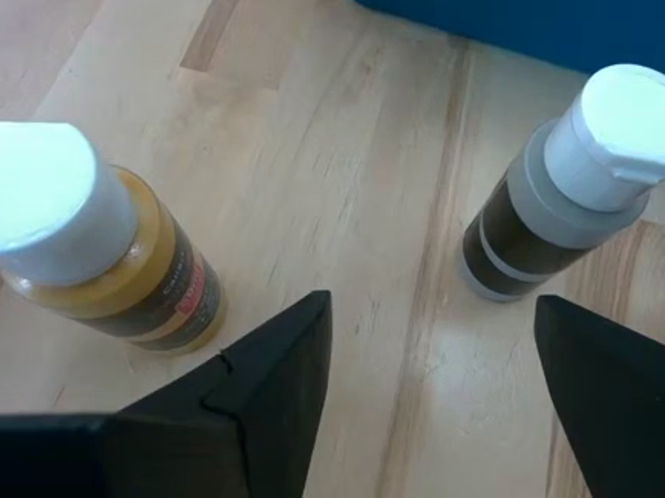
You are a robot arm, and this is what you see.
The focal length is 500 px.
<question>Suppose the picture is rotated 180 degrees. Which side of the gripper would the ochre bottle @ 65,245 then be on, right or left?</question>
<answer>right</answer>
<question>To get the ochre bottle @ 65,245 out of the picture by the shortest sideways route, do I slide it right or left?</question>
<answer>left</answer>
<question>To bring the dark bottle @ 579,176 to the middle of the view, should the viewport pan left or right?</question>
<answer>right</answer>
